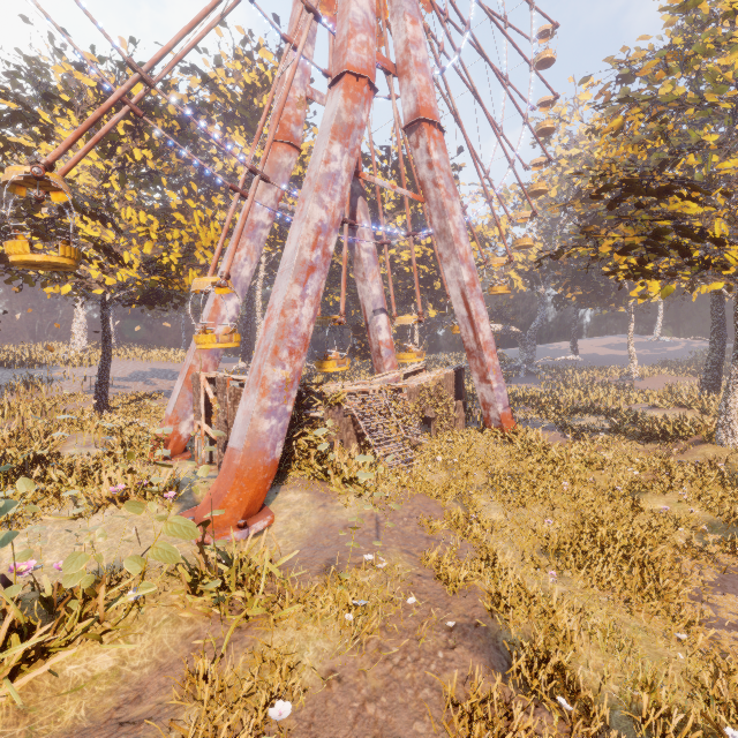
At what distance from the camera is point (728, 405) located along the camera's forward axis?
591 inches

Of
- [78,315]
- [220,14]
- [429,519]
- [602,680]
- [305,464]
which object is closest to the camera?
[602,680]

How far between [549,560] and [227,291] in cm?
1418

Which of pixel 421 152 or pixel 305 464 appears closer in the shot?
pixel 305 464

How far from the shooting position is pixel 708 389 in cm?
2769

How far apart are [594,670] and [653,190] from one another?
13574 mm

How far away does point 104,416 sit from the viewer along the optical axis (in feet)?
71.8

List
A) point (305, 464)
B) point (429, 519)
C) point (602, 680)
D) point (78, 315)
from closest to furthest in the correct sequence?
point (602, 680), point (429, 519), point (305, 464), point (78, 315)

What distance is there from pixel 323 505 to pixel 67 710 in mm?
7043

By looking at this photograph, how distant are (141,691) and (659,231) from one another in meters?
16.0

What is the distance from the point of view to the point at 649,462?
15.2 m

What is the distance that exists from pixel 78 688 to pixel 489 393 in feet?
59.1

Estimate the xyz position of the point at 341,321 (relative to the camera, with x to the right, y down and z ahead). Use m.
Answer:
(-1.24, -2.19, 16.91)

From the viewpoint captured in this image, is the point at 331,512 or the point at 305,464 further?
the point at 305,464

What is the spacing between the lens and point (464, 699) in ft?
16.8

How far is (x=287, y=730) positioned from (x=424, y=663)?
2189 millimetres

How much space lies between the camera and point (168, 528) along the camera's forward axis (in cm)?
586

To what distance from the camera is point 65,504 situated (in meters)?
11.0

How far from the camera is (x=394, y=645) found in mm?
5996

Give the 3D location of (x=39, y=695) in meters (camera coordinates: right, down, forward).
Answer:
(-4.71, 4.68, 5.28)

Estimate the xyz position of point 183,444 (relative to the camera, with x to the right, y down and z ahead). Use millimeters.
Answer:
(-8558, 3492, 17062)

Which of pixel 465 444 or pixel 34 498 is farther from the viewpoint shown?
pixel 465 444

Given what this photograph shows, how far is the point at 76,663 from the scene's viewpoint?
5785 millimetres
